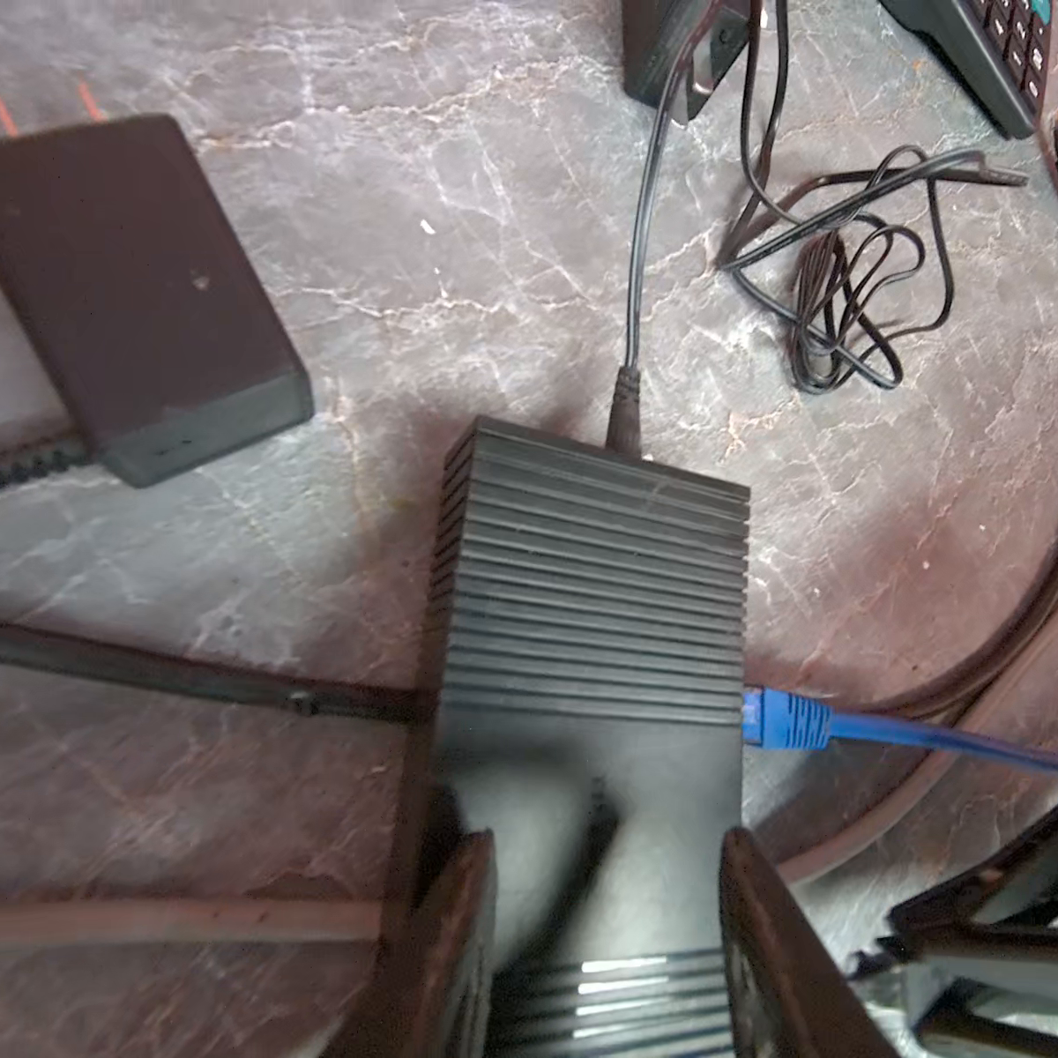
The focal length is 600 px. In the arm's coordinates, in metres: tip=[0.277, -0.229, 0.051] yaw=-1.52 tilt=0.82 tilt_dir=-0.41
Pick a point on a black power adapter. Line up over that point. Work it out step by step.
Black power adapter: pixel (93, 214)
Going straight down, the gripper lands at: (567, 849)
Error right in the picture ~ -0.082 m
Error up in the picture ~ 0.096 m
Picture right, in the arm's axes = (cos(yaw), sin(yaw)) = (cos(-1.52), sin(-1.52)) = (0.051, -0.999)
Picture up, in the arm's axes = (-sin(yaw), cos(yaw)) = (0.999, 0.051)
Move = error right * picture right + error up * picture up = -0.082 * (0.051, -0.999) + 0.096 * (0.999, 0.051) = (0.092, 0.087) m
Goal = tip + move = (0.277, -0.229) + (0.092, 0.087) = (0.369, -0.142) m
Distance to move = sqrt(0.092**2 + 0.087**2) = 0.127 m
Already lined up (within 0.02 m)? 0.127 >= 0.02, so no
